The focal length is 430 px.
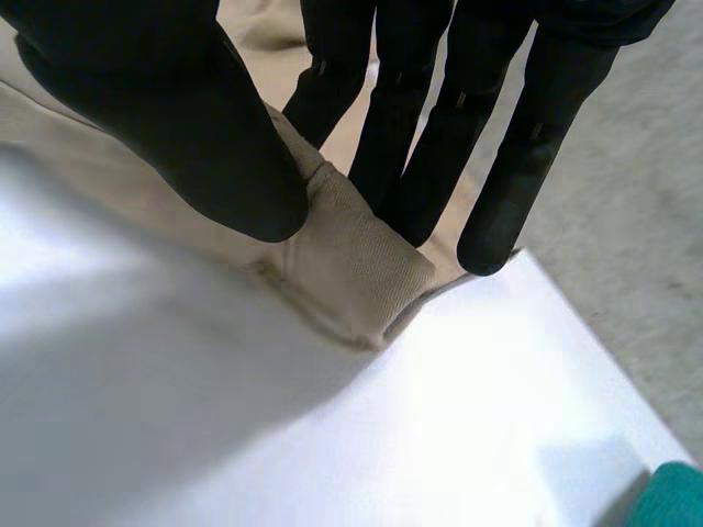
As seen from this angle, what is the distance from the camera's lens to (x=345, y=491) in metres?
0.17

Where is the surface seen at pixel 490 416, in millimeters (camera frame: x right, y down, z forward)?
(85, 93, 256)

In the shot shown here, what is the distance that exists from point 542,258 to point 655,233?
12.7 cm

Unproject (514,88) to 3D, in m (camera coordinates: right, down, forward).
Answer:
(0.215, -0.221, 0.554)

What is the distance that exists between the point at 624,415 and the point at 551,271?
0.641 ft

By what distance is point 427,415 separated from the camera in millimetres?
221

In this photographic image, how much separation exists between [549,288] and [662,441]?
0.20 meters

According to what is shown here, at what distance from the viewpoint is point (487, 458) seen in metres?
0.23

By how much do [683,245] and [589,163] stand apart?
0.14 m

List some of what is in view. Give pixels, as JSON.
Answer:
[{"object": "tan shorts", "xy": [352, 275]}]

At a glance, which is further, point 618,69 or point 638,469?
point 618,69

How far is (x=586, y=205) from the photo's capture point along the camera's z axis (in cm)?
53.3

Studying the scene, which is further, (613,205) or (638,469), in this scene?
(613,205)

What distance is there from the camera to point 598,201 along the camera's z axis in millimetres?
526

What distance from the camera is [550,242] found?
1.842 feet

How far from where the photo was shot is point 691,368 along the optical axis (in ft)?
1.64

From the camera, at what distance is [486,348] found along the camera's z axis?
0.996 ft
